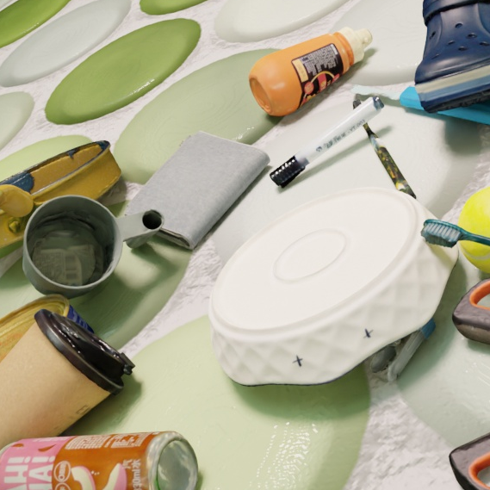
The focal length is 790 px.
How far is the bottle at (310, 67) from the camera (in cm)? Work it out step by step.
Edge pixels: (260, 106), (367, 29)
Real size: about 14.7 cm
Size in pixels = sqrt((367 - 260)^2 + (106 - 29)^2) = 132 px
Distance from the camera = focal length * real size / size in pixels = 790 * 14.7 / 132 = 88.0 cm
